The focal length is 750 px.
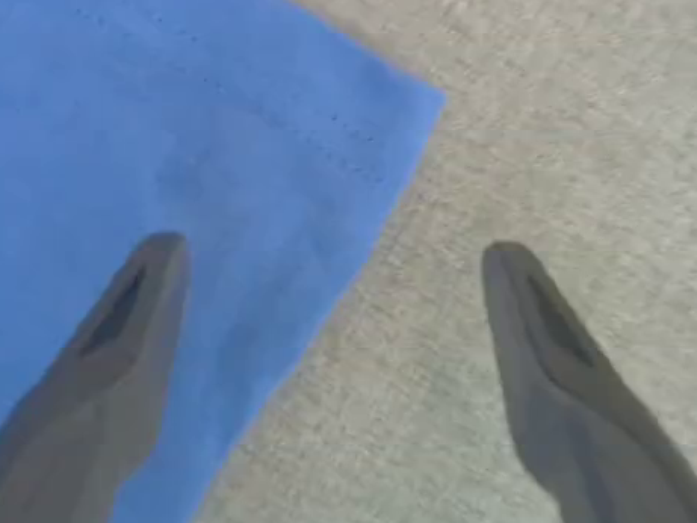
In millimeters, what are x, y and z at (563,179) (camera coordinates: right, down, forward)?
(40, -16, 142)

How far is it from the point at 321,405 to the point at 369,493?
0.061 feet

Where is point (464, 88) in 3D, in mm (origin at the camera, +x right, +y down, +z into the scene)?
(22, -32, 138)

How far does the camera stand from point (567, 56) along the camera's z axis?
0.140 m

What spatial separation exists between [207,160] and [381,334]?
45 millimetres

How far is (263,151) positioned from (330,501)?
0.216 feet

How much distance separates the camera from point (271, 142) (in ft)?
0.445

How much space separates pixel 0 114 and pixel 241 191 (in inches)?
1.78

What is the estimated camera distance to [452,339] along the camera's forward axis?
5.61 inches

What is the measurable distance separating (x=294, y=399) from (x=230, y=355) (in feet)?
0.047

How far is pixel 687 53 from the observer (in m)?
0.142

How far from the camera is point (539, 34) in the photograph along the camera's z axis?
0.139 metres

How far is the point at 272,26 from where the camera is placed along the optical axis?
0.437ft

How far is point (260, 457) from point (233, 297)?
0.030 metres

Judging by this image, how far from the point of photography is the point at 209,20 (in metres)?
0.132

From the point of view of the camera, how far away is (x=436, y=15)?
0.449 feet

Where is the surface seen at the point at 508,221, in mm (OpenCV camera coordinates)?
(30, -8, 143)

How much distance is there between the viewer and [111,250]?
12.8 centimetres
